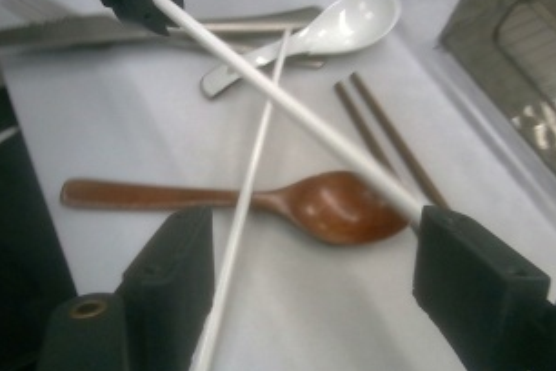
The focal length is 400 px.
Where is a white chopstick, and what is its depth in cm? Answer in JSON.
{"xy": [204, 364], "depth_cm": 18.3}
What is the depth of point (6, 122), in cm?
34.1
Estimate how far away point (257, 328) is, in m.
0.192
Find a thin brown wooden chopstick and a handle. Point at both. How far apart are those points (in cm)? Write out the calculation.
Thin brown wooden chopstick: pixel (427, 186), depth: about 22.5 cm
Handle: pixel (86, 193), depth: about 20.4 cm
Gap in the image plane: about 18.4 cm
Depth gap = 22.5 - 20.4 = 2.1 cm
Total distance = sqrt(gap in the image plane^2 + depth gap^2) = sqrt(18.4^2 + 2.1^2) = 18.5 cm
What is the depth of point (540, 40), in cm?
20.4
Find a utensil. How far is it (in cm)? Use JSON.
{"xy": [358, 19], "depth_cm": 25.4}
